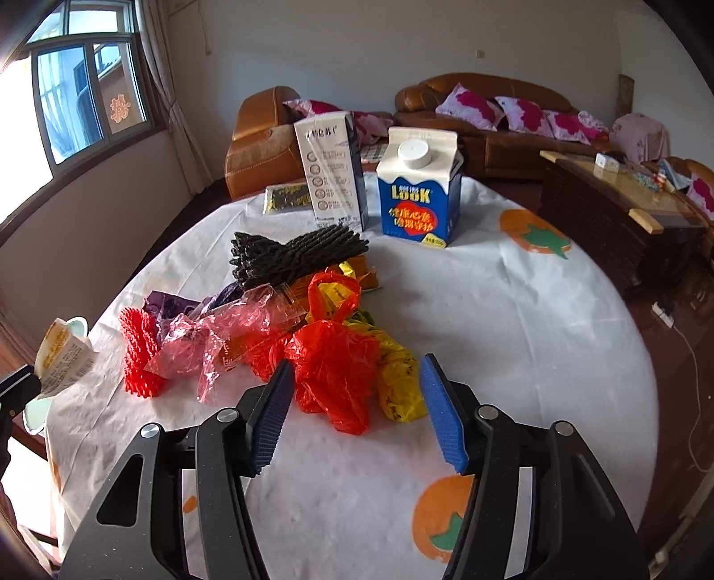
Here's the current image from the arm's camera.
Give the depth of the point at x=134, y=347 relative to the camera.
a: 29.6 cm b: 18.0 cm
b: 18.0 cm
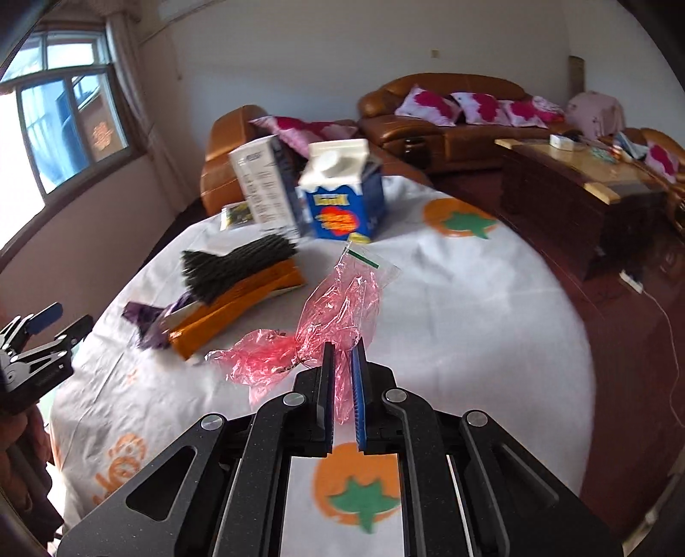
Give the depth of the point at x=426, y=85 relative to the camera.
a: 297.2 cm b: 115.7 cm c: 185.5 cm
c: 185.5 cm
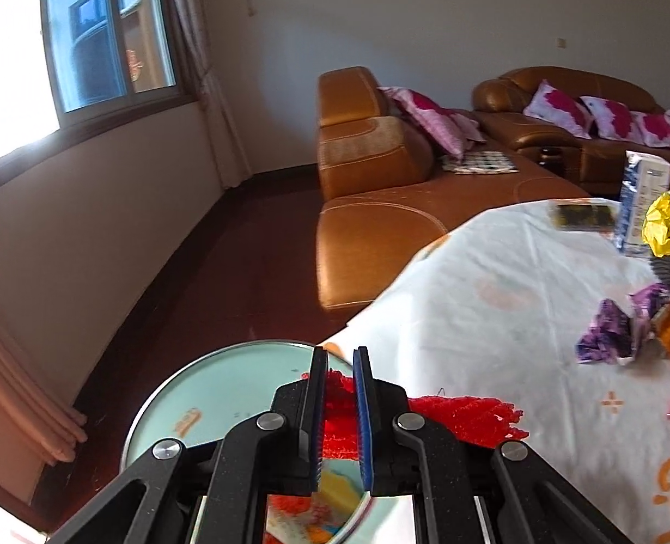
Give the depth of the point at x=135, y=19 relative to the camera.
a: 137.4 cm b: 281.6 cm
a: 137.4 cm
